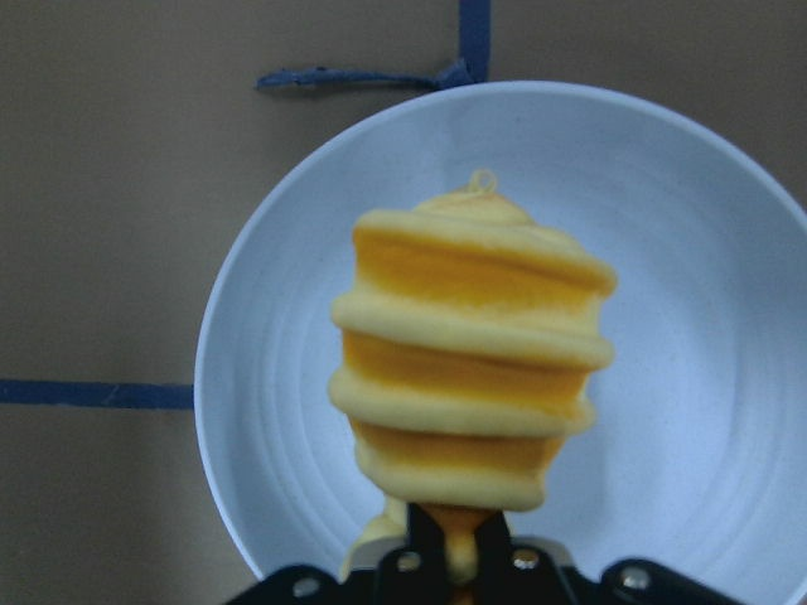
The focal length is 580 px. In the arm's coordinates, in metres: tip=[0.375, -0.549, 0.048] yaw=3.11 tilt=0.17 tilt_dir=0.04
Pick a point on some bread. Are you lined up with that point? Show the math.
Bread: at (467, 377)
Where the gripper would land: (464, 452)
Gap right in the picture ~ 0.007 m
Gap up in the picture ~ 0.049 m
Picture right, in the arm's axes = (cos(yaw), sin(yaw)) = (cos(3.11), sin(3.11)) = (-1.000, 0.032)
Picture up, in the arm's axes = (-sin(yaw), cos(yaw)) = (-0.032, -1.000)
Move = gap right * picture right + gap up * picture up = 0.007 * (-1.000, 0.032) + 0.049 * (-0.032, -1.000) = (-0.009, -0.049) m
New position = tip + move = (0.375, -0.549) + (-0.009, -0.049) = (0.366, -0.598) m
Length of the move = sqrt((-0.009)**2 + (-0.049)**2) = 0.050 m
Lined up (within 0.02 m)? 0.050 >= 0.02, so no
